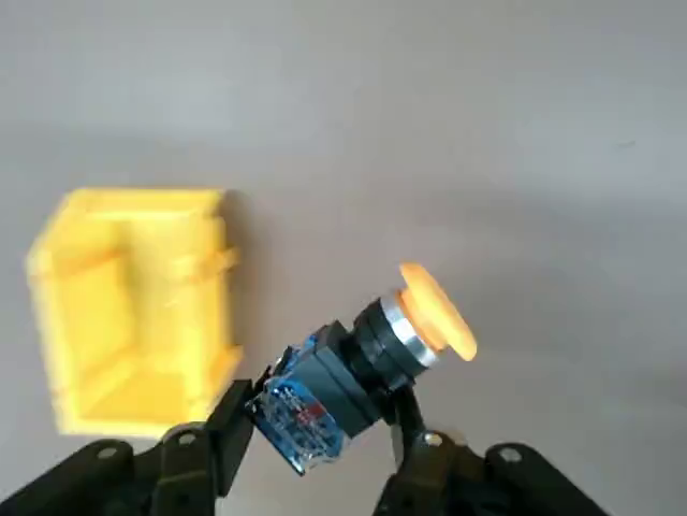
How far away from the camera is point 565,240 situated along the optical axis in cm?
32.5

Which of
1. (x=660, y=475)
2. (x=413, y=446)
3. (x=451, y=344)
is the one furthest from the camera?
(x=660, y=475)

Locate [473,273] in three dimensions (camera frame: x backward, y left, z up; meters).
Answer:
(-0.338, -0.105, -0.008)

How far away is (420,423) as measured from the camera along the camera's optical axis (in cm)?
11.6

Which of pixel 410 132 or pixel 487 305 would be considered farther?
pixel 487 305

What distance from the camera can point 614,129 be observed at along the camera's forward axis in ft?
0.988

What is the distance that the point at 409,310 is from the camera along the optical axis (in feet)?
0.431

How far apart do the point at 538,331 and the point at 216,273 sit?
0.262m

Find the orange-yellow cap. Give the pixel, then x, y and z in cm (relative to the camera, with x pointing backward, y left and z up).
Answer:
[434,309], at (-12.7, -2.7, -1.4)

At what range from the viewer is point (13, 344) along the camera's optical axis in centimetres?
39.6

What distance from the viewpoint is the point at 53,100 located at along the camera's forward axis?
0.331 meters

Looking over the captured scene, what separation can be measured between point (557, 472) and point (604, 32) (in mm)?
312

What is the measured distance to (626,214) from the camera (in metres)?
0.316

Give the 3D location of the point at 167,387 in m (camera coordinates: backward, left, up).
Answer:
(-0.341, 0.146, -0.102)

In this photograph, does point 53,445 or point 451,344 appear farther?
point 53,445

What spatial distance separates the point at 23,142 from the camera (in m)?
0.342

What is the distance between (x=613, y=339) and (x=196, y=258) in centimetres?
33.3

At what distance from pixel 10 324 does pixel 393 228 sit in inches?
14.54
